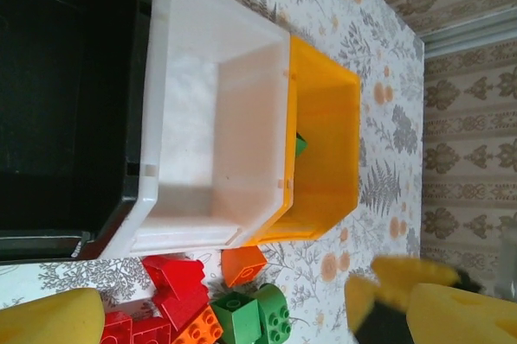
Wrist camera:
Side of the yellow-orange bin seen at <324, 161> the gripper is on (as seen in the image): left
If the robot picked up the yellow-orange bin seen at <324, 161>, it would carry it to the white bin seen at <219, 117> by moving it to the left in the frame.
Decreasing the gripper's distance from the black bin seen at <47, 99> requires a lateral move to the left.
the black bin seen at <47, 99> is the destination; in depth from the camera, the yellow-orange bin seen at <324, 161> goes closer
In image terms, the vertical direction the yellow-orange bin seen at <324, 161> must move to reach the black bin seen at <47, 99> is up.
